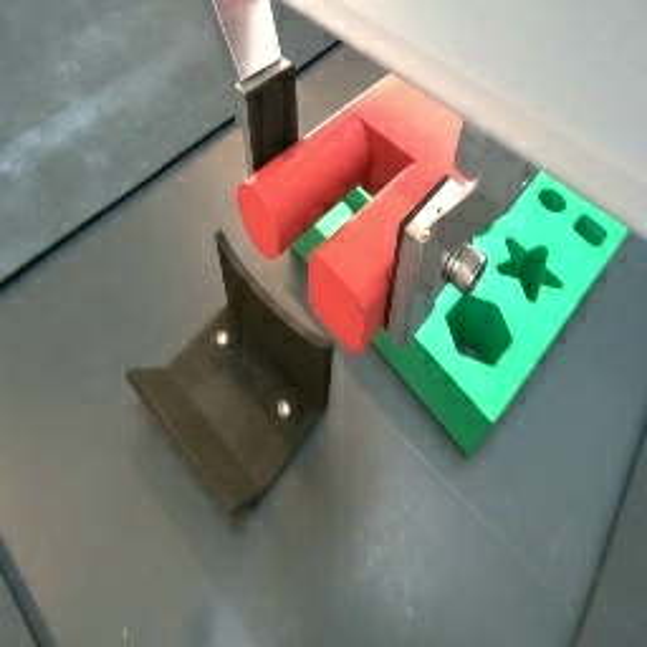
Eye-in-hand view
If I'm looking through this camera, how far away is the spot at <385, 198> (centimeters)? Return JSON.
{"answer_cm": 13.5}
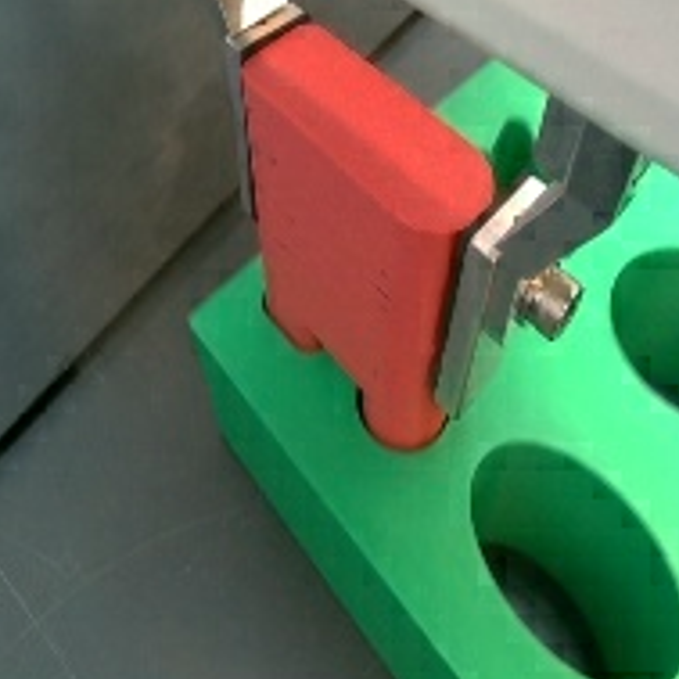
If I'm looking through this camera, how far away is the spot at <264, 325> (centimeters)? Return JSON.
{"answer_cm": 17.6}
